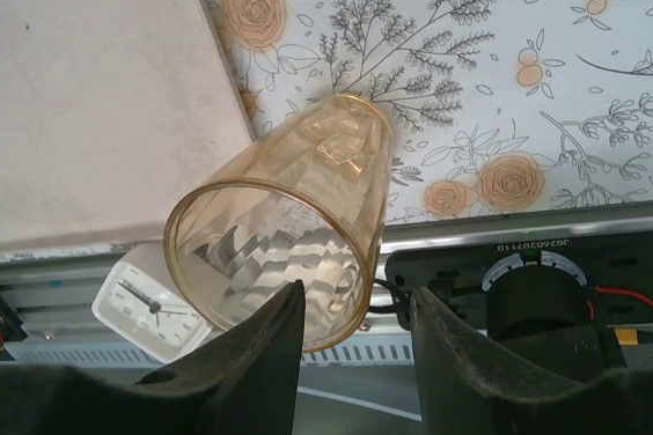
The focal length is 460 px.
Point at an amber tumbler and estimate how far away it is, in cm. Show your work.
Location: (233, 262)
Edge pixels: (187, 196), (381, 233)
Size in pixels = √((381 - 187)² + (233 - 196)²) = 197 px
Physical size ≈ 7.3 cm
Depth = focal length · physical size / size in pixels = 460 · 7.3 / 197 = 17.0 cm
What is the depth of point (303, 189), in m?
0.153
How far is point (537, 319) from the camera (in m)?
0.255
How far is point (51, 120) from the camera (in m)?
0.320
